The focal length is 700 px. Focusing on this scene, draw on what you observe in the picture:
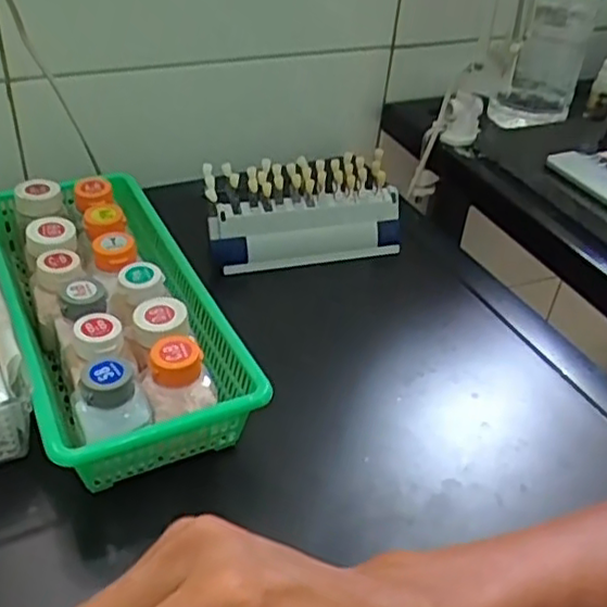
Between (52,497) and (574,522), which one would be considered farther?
(52,497)

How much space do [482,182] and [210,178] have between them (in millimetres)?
273

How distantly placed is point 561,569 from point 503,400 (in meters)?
0.23

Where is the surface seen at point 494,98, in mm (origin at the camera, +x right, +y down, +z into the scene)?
(210, -225, 771)

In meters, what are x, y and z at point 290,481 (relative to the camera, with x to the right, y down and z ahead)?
(-0.009, 0.119, 0.465)

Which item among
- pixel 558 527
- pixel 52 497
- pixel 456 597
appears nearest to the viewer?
pixel 456 597

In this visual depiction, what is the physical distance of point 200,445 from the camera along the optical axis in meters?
0.44

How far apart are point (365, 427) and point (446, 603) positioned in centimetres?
23.6

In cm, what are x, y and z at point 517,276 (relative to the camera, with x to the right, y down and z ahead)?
(35.6, -4.5, 116.8)

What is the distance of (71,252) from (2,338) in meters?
0.10

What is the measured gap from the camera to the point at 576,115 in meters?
0.81

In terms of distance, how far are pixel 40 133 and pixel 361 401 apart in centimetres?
41.1

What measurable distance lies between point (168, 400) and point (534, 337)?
30.6 cm

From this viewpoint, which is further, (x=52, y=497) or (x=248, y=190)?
(x=248, y=190)

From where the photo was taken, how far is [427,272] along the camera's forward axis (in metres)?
0.65

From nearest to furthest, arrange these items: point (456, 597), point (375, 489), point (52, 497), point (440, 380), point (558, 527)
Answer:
point (456, 597), point (558, 527), point (52, 497), point (375, 489), point (440, 380)

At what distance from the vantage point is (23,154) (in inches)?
27.16

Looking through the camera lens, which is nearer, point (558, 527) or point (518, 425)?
point (558, 527)

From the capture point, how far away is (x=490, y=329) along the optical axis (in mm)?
581

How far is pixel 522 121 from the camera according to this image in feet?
2.61

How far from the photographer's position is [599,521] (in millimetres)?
326

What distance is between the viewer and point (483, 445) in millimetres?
482

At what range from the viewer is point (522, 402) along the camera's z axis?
51.2cm
